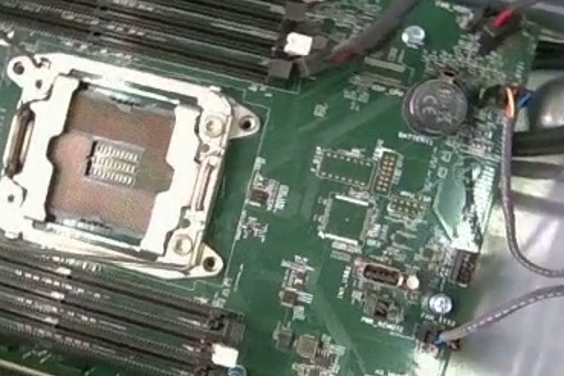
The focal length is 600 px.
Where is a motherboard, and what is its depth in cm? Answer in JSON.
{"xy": [52, 197], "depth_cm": 23.8}
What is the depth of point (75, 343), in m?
0.24
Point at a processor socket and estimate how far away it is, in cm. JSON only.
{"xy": [113, 153], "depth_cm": 23.6}
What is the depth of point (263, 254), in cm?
23.2
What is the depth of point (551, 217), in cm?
23.3
